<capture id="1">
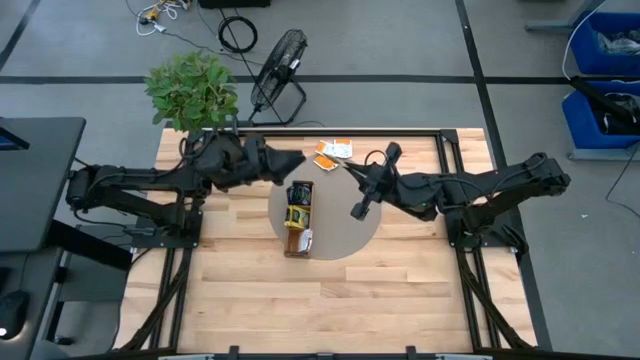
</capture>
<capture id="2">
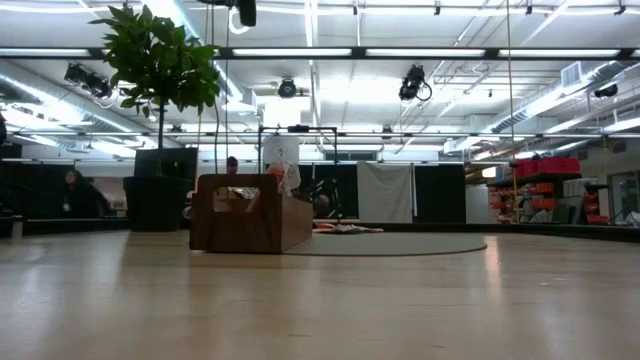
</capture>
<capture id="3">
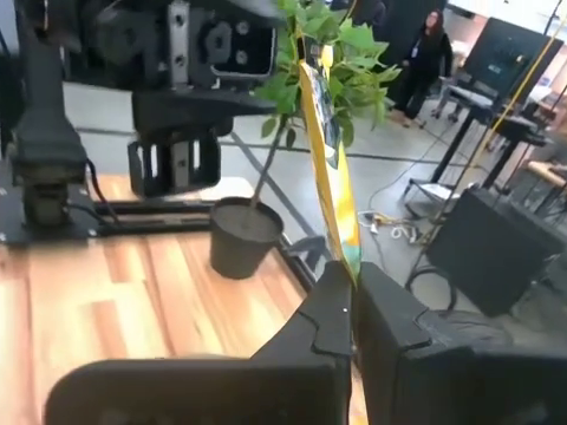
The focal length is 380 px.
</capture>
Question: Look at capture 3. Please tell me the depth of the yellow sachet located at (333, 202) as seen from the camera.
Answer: approximately 0.10 metres

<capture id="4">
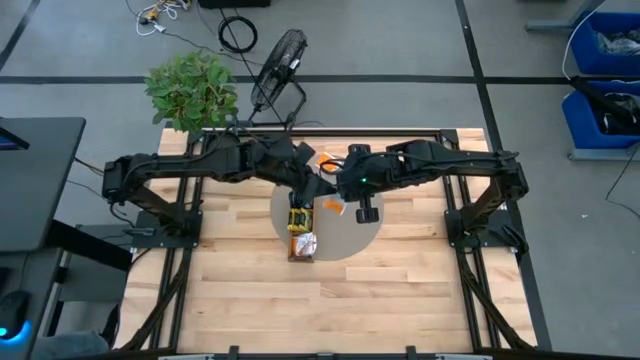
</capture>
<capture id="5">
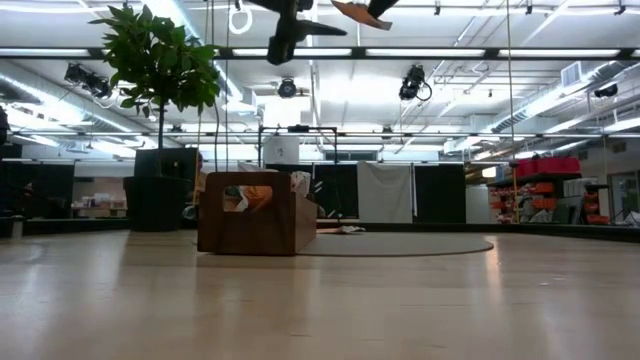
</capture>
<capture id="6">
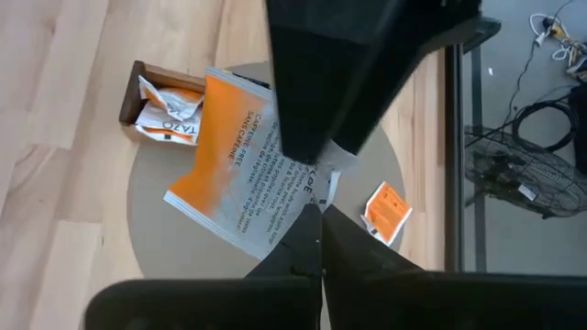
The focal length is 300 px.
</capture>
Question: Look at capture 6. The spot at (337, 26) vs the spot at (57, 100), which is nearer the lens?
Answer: the spot at (337, 26)

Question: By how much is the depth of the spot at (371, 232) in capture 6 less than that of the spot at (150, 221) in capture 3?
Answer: 0.25 metres

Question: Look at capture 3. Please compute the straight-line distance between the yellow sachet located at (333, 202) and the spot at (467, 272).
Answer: approximately 2.53 metres

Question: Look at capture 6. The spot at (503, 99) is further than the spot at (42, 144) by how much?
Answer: approximately 1.48 metres

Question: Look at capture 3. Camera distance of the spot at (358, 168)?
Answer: approximately 3.62 metres

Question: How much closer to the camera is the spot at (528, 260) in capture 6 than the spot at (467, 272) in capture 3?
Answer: 0.68 metres

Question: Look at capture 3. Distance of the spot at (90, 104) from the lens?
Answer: approximately 2.81 metres

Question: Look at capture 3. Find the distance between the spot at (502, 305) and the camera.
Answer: approximately 2.19 metres

